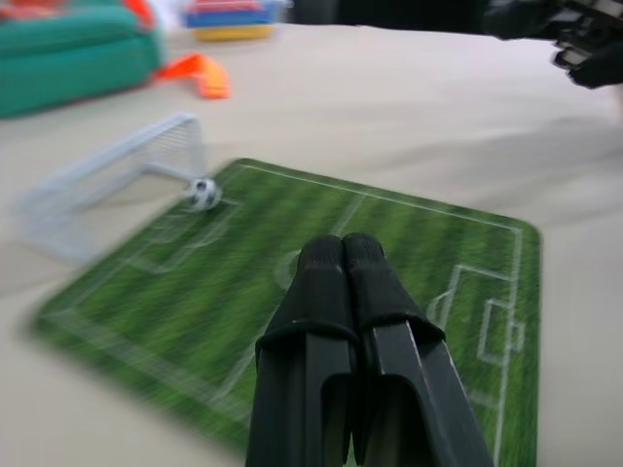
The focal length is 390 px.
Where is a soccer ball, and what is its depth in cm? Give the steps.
Position in the image: (204, 195)
Edge pixels: (186, 194), (221, 194)
Size in the image = 221 - 186 = 35 px
True size ~ 2.5 cm
Depth = focal length * true size / size in the image = 390 * 2.5 / 35 = 27.9 cm
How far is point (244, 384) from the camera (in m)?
0.165
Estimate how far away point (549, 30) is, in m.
0.283
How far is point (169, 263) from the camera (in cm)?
23.3
